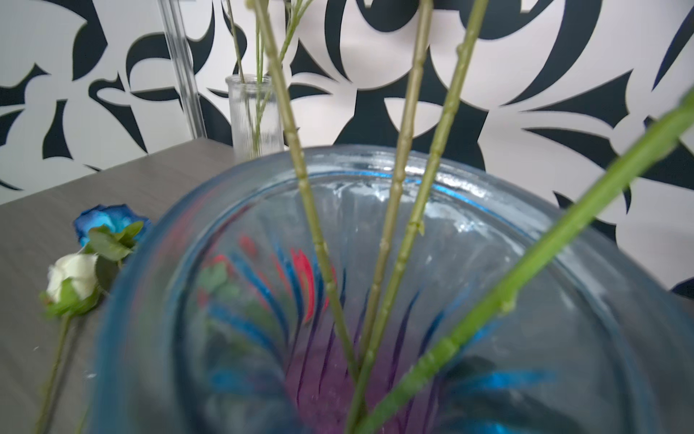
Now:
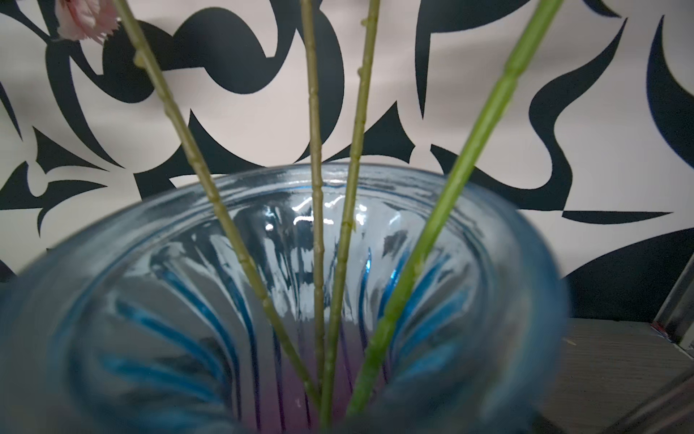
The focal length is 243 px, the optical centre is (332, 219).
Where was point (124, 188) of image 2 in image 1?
[344, 99]
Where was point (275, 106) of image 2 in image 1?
[506, 55]
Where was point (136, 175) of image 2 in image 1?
[358, 90]
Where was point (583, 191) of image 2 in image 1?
out of view
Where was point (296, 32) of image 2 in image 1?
out of view
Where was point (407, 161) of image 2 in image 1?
[613, 125]
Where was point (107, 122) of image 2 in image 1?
[356, 44]
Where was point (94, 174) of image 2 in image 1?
[328, 83]
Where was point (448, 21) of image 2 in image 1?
out of view
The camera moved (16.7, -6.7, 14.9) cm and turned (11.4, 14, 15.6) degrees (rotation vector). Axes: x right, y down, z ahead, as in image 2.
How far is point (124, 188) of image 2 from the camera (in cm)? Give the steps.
Same point in image 1: (344, 99)
Lens distortion: small, but non-square pixels can throw off triangulation
Depth ≈ 36.4 cm
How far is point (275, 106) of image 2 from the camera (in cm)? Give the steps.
Same point in image 1: (506, 55)
Lens distortion: small, but non-square pixels can throw off triangulation
Depth ≈ 29.1 cm
